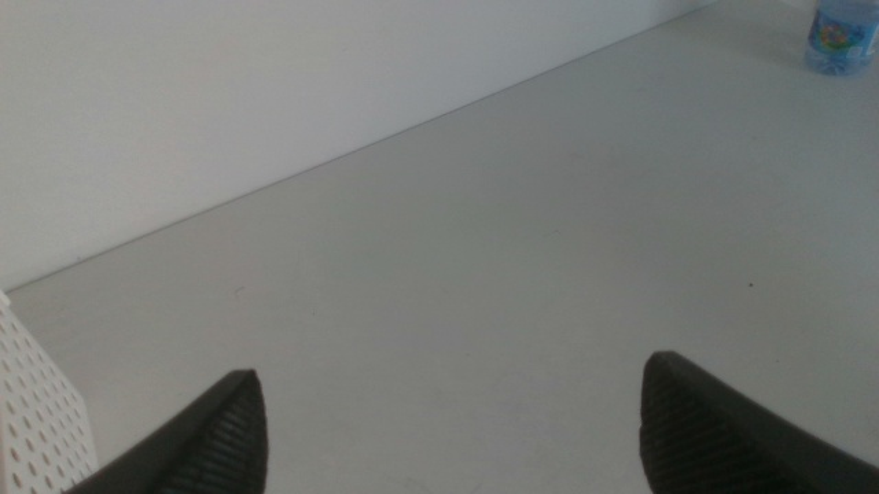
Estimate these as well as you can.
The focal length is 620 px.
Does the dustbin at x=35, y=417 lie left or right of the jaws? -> Left.
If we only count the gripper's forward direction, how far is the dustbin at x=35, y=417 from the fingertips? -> About 20.9 centimetres.
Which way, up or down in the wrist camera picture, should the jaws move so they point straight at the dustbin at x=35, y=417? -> Down.
